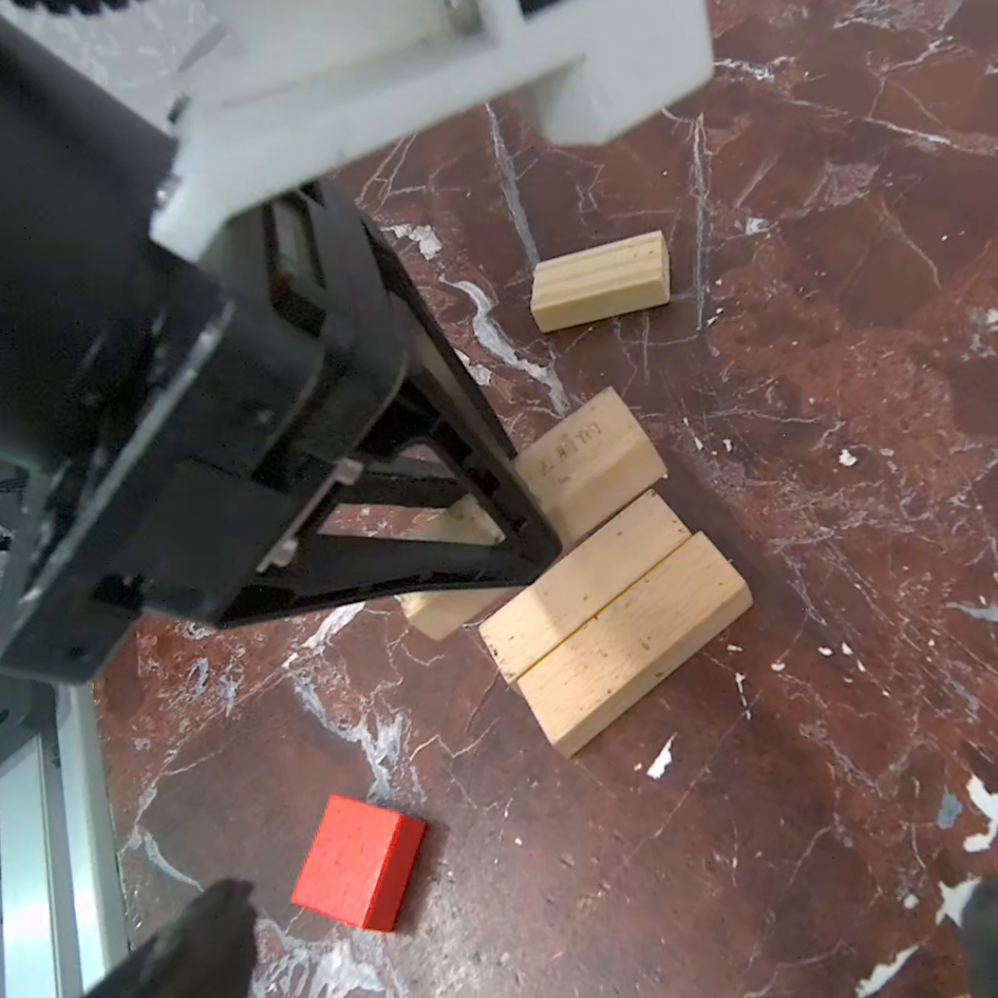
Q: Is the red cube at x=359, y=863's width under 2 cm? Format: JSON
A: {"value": false}
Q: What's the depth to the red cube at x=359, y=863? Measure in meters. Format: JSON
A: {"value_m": 0.216}
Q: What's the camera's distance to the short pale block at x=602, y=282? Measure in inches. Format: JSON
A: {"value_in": 12.2}
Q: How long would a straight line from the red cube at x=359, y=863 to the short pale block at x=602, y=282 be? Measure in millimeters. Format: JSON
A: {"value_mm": 227}
